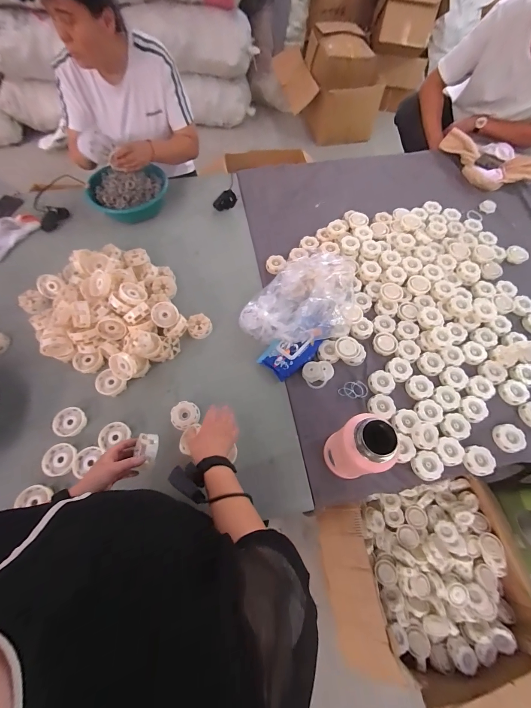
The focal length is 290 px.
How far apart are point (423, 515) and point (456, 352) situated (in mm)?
551

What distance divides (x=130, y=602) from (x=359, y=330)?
72.6 centimetres

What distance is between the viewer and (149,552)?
1.097 feet

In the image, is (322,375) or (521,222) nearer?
(322,375)

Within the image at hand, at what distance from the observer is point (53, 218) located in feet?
3.200

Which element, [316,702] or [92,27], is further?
[316,702]

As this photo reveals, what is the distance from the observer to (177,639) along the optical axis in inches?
10.11

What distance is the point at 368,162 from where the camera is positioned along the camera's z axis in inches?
45.06

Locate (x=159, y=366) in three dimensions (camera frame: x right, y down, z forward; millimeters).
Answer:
(-283, 34, 767)

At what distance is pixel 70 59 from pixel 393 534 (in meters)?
1.788

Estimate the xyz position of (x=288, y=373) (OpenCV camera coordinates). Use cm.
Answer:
(6.0, 5.0, 74.1)

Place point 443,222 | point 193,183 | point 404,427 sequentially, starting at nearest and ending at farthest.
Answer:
point 404,427 → point 443,222 → point 193,183

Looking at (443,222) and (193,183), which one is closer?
(443,222)

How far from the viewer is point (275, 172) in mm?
1169

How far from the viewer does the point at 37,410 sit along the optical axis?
0.722 m

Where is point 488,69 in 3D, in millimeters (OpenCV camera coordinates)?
(882, -1127, 1138)

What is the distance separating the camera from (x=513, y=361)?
764 millimetres

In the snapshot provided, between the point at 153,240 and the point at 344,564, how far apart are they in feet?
4.075

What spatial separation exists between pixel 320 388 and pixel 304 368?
0.213 ft

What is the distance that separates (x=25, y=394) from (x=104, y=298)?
31.7cm

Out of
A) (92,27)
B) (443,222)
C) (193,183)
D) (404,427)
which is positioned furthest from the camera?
(193,183)

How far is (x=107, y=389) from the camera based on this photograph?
0.720 meters

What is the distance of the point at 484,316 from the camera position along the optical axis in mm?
812
